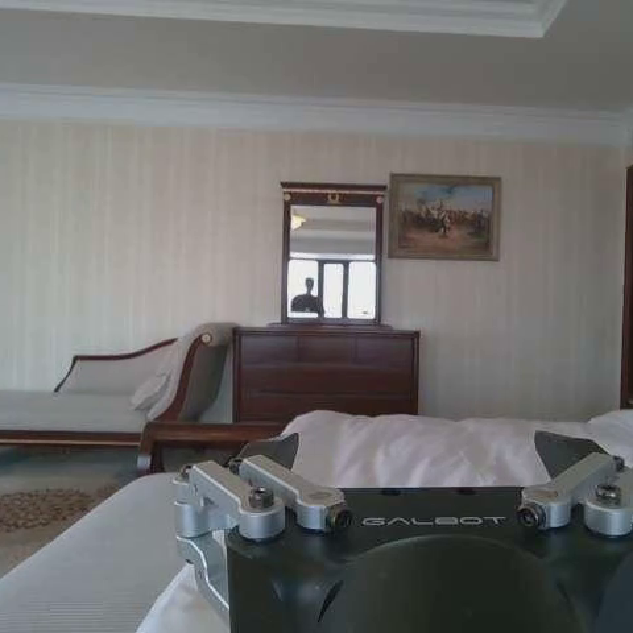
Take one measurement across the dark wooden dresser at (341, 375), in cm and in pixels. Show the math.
Physical size: about 113.9 cm
Edge pixels: (234, 375), (417, 375)
Size in the image = 417 - 234 = 183 px
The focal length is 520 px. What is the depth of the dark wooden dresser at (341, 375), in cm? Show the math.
Distance = focal length * physical size / size in the image = 520 * 113.9 / 183 = 323.7 cm
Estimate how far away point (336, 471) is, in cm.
113.2
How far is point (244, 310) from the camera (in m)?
3.704
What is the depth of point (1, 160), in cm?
358.1
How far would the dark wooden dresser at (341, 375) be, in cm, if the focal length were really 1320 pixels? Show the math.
Distance = focal length * physical size / size in the image = 1320 * 113.9 / 183 = 821.6 cm
